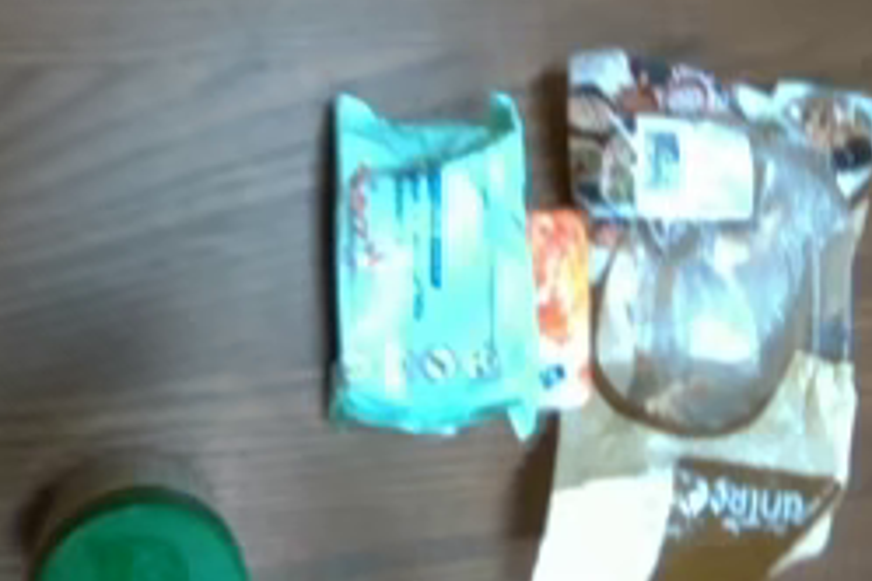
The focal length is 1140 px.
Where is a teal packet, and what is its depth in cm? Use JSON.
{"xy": [432, 215], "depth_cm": 41.6}
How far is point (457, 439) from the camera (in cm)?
45.2
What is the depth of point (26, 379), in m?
0.408
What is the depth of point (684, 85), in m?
0.455
